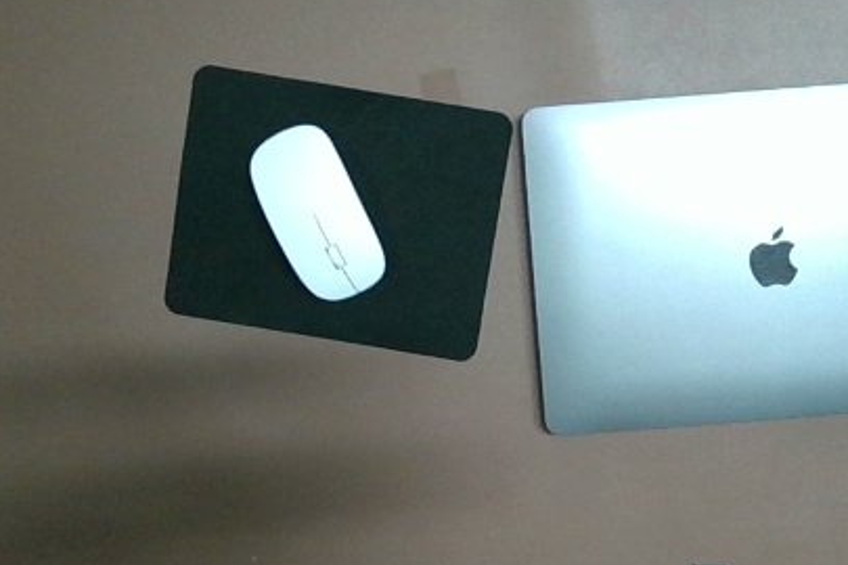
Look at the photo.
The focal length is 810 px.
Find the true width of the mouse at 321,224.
56 millimeters

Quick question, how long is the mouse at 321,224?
112 millimeters

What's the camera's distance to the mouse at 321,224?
502 millimeters

